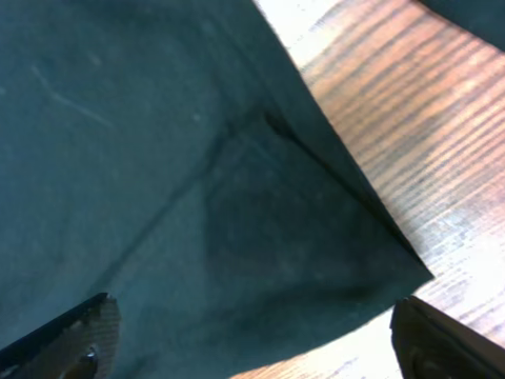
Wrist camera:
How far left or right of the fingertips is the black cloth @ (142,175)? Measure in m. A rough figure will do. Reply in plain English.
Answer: The lateral shift required before the jaws line up with the black cloth @ (142,175) is 0.06 m left.
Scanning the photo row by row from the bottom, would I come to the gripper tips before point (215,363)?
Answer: No.
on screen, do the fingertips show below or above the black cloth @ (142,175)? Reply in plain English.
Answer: The fingertips appear below the black cloth @ (142,175) in the picture.
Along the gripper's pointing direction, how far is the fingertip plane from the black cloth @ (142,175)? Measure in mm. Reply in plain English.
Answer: Along where the gripper points, the separation between its tips and the black cloth @ (142,175) is 101 mm.
